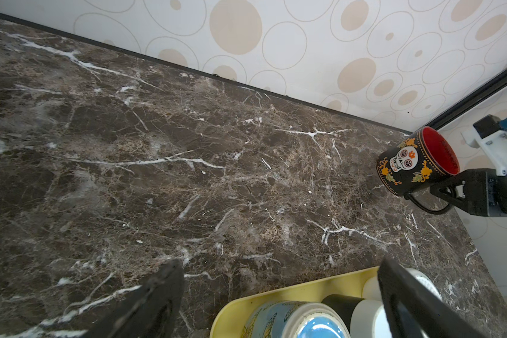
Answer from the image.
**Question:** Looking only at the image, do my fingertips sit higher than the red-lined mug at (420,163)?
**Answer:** No

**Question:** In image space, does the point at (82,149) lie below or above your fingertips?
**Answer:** Above

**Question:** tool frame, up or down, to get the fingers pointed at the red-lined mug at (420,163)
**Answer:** Down

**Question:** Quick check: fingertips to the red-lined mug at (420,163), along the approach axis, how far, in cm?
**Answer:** Approx. 26.4 cm

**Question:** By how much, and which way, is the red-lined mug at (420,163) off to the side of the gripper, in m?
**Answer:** Right: 0.257 m

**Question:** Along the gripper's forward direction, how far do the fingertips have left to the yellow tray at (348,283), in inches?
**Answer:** Approx. 6.2 in

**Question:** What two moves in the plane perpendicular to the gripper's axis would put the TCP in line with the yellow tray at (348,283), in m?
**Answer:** Right: 0.115 m; down: 0.248 m

